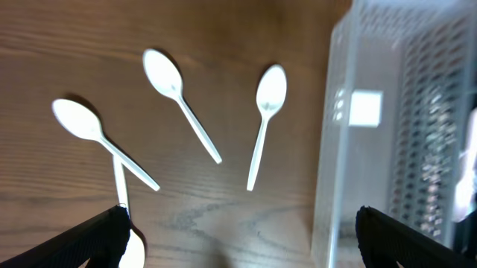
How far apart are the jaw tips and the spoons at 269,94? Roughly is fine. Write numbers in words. two hundred forty-four millimetres
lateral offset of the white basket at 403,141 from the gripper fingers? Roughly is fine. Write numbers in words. two hundred nineteen millimetres right
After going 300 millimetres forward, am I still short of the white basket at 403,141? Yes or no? no
